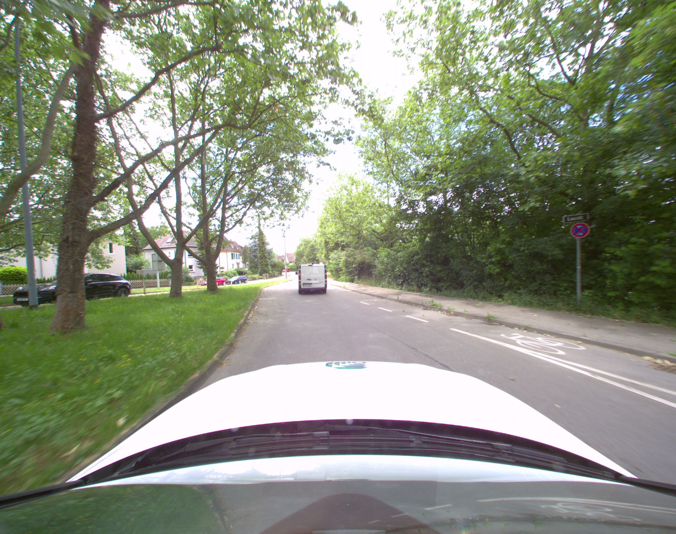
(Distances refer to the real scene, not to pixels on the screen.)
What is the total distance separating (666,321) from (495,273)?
4368 millimetres

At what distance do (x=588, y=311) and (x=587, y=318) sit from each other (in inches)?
31.4

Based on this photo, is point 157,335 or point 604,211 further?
point 604,211

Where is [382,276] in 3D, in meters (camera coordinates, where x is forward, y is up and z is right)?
(20.46, -0.86, 3.24)

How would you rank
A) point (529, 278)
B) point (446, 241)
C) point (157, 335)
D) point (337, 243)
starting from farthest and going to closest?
point (337, 243) → point (446, 241) → point (529, 278) → point (157, 335)

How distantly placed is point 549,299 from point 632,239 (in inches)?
103

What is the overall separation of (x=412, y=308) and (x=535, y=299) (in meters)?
3.89

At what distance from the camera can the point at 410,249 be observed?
16.0m

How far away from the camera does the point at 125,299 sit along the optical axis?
12505 millimetres

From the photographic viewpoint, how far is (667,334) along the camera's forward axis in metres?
4.82

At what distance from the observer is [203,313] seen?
826 centimetres

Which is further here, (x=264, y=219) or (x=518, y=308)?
(x=264, y=219)

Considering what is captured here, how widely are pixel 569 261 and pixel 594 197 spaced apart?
6.59 feet

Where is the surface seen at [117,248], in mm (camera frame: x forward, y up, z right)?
(37291, 2482, -33163)

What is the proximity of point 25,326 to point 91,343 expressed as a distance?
4.16 metres

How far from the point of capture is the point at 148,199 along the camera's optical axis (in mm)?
7206

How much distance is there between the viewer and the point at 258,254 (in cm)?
7955

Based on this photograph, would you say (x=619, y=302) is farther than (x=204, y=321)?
Yes

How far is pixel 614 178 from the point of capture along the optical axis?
486cm

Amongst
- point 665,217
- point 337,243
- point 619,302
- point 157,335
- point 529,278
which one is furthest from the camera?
point 337,243

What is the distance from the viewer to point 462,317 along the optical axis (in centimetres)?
755

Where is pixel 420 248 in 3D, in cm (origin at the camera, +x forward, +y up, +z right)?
(1384, 93, 425)

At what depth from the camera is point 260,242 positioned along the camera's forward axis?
67146 millimetres
